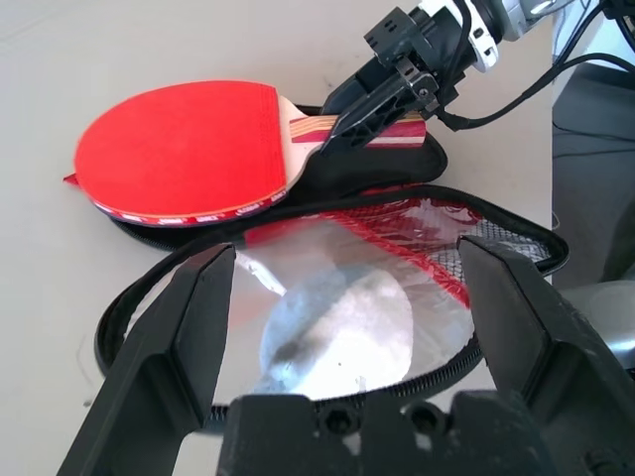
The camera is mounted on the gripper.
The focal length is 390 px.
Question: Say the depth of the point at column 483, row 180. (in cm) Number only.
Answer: 36.1

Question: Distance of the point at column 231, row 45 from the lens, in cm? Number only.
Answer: 48.7

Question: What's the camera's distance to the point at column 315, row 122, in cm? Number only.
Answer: 32.4

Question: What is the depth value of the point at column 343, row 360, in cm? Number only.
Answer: 17.5

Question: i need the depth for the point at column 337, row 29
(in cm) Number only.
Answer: 54.2

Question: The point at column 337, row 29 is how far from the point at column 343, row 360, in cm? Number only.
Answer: 50.4

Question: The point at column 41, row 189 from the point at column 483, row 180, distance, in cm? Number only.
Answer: 37.6

